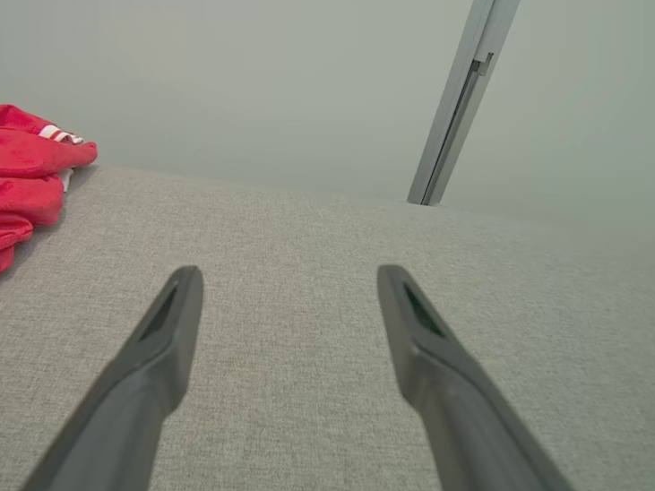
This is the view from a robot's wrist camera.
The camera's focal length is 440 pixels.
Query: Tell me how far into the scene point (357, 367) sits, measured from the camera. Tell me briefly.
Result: The distance from the camera to point (357, 367) is 9.7 in.
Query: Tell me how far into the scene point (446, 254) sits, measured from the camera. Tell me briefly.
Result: The distance from the camera to point (446, 254) is 15.1 in.
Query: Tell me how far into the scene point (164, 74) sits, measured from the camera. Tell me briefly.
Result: The distance from the camera to point (164, 74) is 25.5 in.
